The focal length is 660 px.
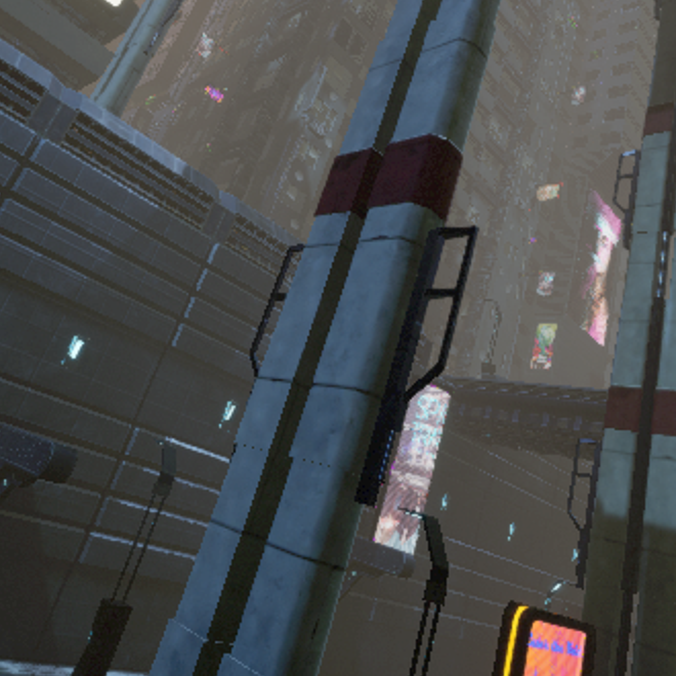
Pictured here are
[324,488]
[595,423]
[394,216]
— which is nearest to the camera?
[324,488]

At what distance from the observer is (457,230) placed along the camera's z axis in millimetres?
8132

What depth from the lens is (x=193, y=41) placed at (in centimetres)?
5701

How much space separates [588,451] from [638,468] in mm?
10052

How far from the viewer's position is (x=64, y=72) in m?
30.0

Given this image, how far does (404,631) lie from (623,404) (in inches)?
621

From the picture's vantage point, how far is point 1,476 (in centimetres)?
1616

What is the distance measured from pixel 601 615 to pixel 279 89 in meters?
32.5

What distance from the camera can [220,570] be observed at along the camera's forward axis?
8361 millimetres

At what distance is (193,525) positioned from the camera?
21238mm

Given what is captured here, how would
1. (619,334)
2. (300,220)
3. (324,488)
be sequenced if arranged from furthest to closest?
(300,220) → (619,334) → (324,488)

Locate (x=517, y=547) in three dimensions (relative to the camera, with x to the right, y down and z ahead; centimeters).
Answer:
(881, 984, 3391)

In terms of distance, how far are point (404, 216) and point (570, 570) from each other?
34.2 meters

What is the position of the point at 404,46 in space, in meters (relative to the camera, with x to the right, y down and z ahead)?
(1.10, -4.80, 10.06)

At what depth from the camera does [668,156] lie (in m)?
18.2

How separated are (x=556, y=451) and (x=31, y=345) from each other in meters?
19.8

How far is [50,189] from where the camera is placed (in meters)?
17.5

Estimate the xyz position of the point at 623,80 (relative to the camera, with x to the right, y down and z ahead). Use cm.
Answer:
(3001, -2686, 6360)

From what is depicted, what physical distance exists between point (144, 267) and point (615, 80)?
6202 cm

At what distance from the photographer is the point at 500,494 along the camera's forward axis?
32.5 meters

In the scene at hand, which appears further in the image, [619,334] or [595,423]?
[595,423]

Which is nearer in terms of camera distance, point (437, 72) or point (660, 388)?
point (437, 72)

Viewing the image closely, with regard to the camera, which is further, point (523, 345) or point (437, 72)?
point (523, 345)
